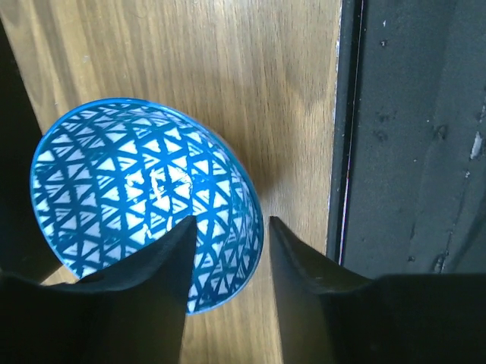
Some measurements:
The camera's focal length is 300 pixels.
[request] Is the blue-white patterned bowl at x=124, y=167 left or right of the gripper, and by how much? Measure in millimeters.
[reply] left 66
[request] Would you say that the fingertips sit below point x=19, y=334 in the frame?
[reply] no
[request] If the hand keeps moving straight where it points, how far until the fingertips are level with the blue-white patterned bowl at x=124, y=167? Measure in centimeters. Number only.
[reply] 4.1
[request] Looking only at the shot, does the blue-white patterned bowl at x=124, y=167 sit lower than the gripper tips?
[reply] no
